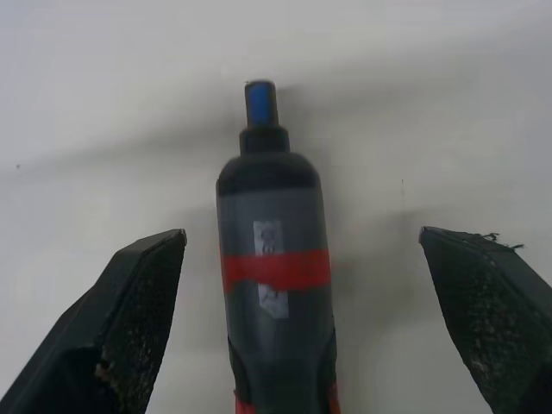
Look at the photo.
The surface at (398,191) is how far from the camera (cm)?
12.3 centimetres.
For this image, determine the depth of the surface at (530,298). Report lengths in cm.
6.1 centimetres.
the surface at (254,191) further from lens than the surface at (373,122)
No.
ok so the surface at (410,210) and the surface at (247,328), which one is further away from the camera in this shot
The surface at (410,210).
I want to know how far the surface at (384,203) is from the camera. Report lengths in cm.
12.3 centimetres.
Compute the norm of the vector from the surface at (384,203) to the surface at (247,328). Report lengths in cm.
6.4 centimetres.
